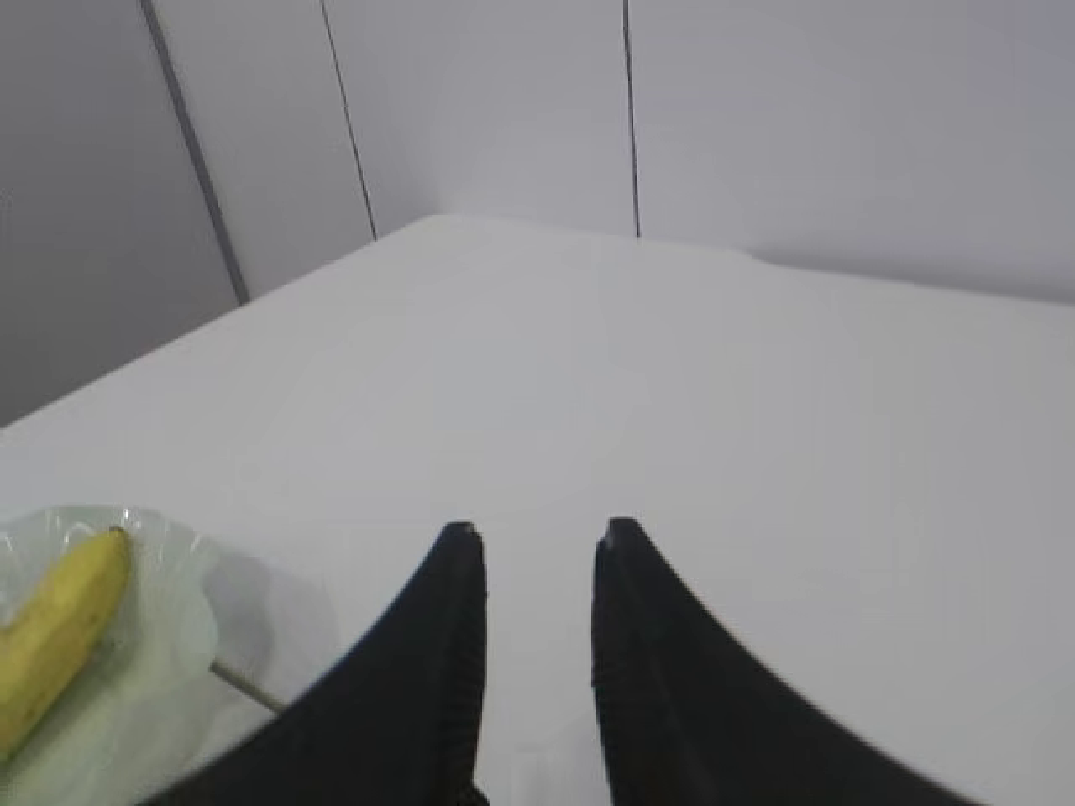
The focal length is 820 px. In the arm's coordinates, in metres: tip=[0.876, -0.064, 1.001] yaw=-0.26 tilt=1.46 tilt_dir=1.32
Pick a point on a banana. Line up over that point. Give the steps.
Banana: pixel (59, 638)
Going straight down, the gripper lands: below the image
Offset right in the image: about -0.254 m
Offset up in the image: about 0.203 m
Image right, in the arm's axes = (cos(yaw), sin(yaw)) = (cos(-0.26), sin(-0.26)) = (0.966, -0.257)
Image up, in the arm's axes = (-sin(yaw), cos(yaw)) = (0.257, 0.966)
Move = offset right * image right + offset up * image up = -0.254 * (0.966, -0.257) + 0.203 * (0.257, 0.966) = (-0.193, 0.261) m
Target = tip + move = (0.876, -0.064) + (-0.193, 0.261) = (0.683, 0.197) m
Length of the move = sqrt((-0.193)^2 + 0.261^2) = 0.325 m
Lined up before moving (within 0.02 m)? 0.325 >= 0.02, so no
